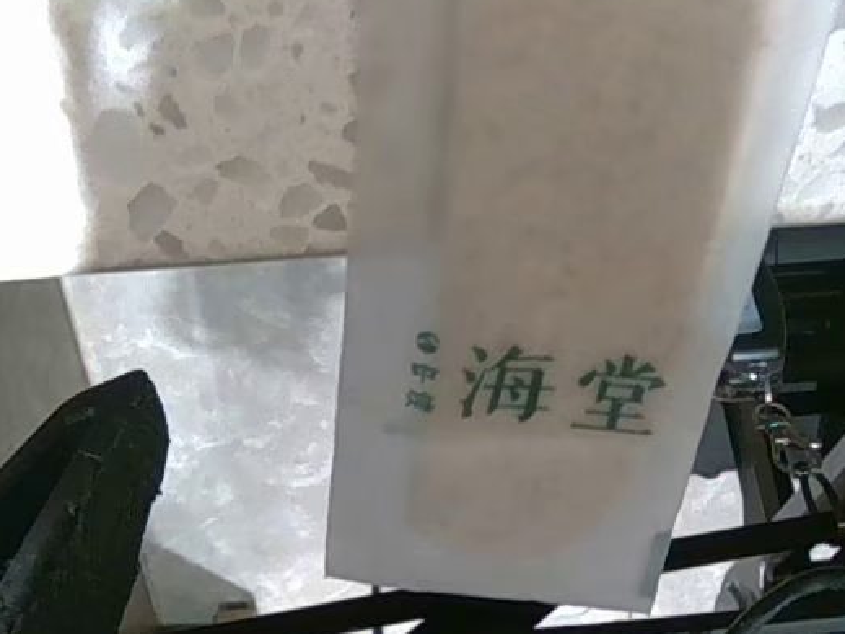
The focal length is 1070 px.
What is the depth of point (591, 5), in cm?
8.7
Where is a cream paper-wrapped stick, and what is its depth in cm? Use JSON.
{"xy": [599, 7], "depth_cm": 8.8}
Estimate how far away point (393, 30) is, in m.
0.088
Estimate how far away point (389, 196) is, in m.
0.096
